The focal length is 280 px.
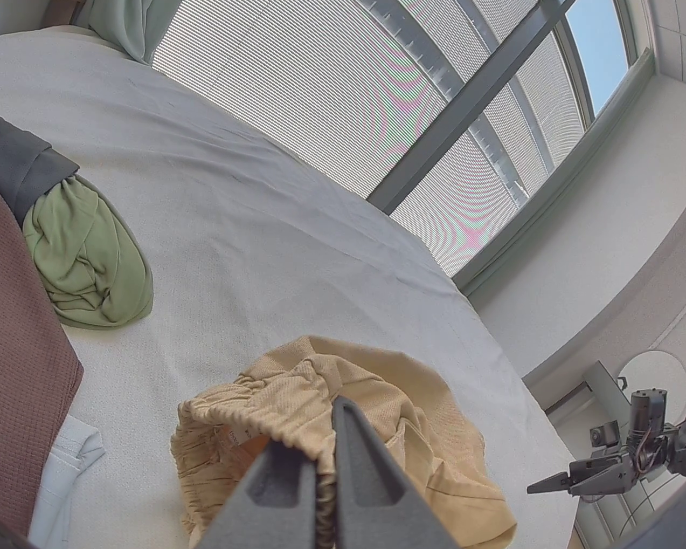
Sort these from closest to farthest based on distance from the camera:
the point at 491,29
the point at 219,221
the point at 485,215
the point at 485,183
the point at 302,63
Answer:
the point at 219,221
the point at 302,63
the point at 491,29
the point at 485,183
the point at 485,215

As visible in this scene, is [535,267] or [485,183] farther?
[535,267]

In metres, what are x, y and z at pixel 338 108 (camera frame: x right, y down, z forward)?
(-0.009, -0.747, 1.132)

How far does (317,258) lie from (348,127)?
97.8cm

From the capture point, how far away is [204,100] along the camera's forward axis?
0.794m

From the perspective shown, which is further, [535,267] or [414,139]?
[535,267]

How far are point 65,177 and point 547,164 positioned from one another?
8.004 ft

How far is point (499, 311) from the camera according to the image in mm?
1929

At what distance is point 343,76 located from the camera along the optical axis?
3.392 ft

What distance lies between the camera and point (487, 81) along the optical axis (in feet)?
3.844

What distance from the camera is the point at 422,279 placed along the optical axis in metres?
0.964

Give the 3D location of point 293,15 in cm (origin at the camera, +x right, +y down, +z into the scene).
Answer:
(-16.6, -97.2, 78.7)

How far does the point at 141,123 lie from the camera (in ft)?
1.239

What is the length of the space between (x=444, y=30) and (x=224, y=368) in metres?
1.580

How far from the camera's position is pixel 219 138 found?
59.9 cm

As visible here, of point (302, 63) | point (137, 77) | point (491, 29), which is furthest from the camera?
point (491, 29)

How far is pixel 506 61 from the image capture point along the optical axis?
111.0 cm

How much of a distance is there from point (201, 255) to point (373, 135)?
1246 mm

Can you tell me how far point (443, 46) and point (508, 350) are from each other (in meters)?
1.917

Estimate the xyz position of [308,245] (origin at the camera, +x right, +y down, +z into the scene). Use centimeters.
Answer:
(-6.4, -5.4, 51.8)

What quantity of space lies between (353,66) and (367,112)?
0.766ft

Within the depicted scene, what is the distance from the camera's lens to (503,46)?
112.4 cm
